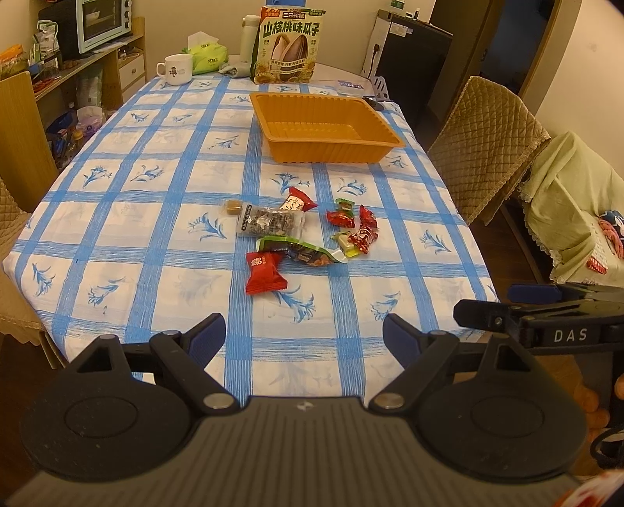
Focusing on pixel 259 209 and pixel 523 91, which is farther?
pixel 523 91

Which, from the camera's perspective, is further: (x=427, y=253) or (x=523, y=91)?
(x=523, y=91)

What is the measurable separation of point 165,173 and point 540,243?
2.13m

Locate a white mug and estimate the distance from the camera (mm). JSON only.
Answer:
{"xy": [178, 69], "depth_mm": 652}

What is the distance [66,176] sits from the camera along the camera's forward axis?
0.40m

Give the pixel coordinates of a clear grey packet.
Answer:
(269,222)

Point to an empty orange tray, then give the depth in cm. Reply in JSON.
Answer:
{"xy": [374, 129], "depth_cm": 58.5}

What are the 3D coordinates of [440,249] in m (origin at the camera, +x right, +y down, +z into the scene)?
(0.225, 0.005, 0.443)

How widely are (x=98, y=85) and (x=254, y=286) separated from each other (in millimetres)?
1408

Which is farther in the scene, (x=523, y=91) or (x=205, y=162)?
(x=523, y=91)

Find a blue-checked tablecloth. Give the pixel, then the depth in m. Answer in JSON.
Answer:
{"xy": [164, 218], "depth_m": 0.382}

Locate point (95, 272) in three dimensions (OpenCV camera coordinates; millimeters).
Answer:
(-272, 33, 307)

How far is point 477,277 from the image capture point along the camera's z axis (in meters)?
0.42

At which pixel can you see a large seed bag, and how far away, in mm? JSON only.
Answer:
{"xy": [288, 47], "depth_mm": 687}

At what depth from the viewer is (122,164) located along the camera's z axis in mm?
442

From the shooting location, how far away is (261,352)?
0.29m

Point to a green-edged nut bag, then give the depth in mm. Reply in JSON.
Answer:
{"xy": [302, 252], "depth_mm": 357}

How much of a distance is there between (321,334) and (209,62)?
87.0 centimetres

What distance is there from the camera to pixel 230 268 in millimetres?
353

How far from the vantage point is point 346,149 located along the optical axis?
19.97 inches

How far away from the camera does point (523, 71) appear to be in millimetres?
2735

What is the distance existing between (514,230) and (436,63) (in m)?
1.44

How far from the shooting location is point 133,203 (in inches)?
15.40
